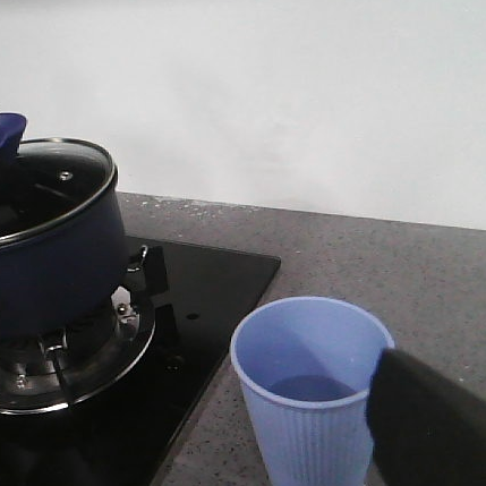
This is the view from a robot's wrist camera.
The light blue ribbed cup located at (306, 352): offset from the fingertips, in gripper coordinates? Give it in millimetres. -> Move 83 mm right, 105 mm down and 186 mm forward.
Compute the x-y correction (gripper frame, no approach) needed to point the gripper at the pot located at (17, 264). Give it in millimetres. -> Aligning the claw with the pot located at (17, 264) in the gripper's frame takes 95 mm left and 67 mm down.
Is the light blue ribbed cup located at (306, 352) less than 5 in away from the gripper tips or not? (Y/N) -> N
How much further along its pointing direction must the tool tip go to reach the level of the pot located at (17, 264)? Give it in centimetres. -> Something like 23.3 cm.
